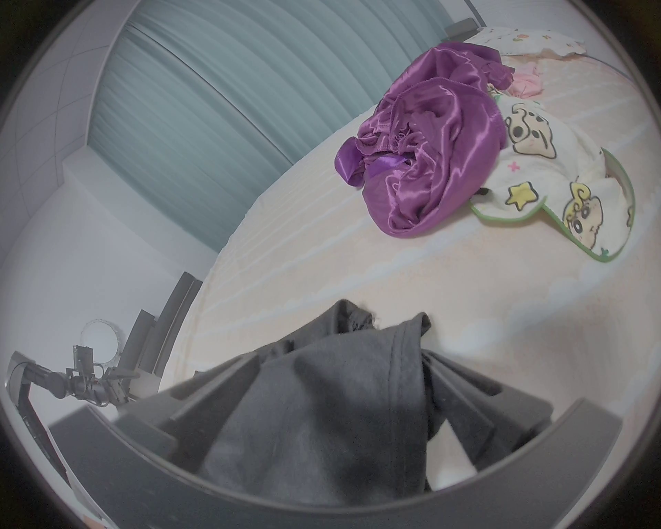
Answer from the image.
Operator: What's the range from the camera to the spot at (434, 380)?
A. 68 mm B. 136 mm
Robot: A
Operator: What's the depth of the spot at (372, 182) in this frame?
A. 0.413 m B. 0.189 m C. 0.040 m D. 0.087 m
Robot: B
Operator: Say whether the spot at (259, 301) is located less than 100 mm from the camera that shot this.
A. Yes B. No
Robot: B
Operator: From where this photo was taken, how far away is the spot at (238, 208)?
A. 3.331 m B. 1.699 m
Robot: B
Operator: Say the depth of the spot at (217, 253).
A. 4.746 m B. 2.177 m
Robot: B
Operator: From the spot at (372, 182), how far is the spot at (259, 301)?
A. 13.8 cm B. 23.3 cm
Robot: B
